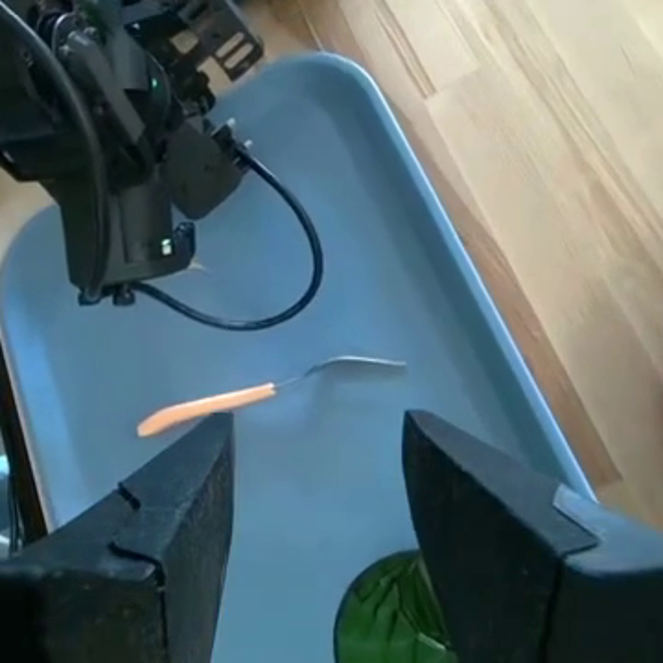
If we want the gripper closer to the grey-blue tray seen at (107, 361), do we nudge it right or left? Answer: Left.
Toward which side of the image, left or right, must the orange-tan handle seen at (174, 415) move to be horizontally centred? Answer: Right.
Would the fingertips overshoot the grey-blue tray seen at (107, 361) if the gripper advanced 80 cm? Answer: Yes.
